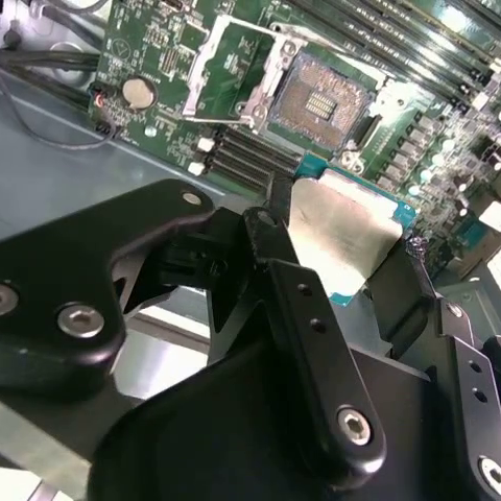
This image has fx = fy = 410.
(1) For a 10 centimetres opening, is the small square cpu narrow enough?
Solution: Yep
